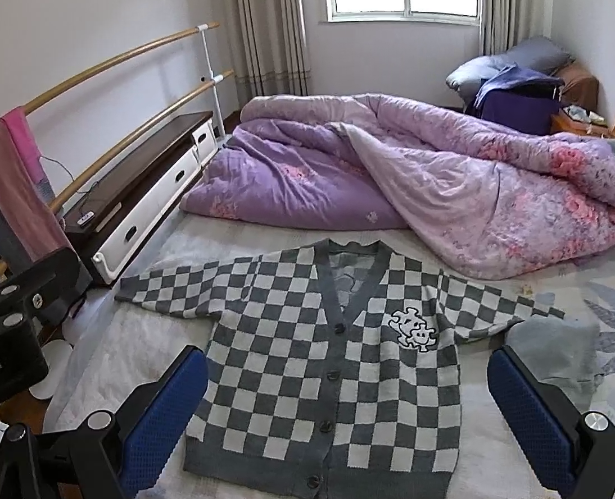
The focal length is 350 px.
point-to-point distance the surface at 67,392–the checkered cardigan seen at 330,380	69 centimeters
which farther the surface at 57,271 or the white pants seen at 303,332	No white pants in view
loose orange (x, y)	Loose orange not found
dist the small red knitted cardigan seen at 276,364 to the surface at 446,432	Not in the image
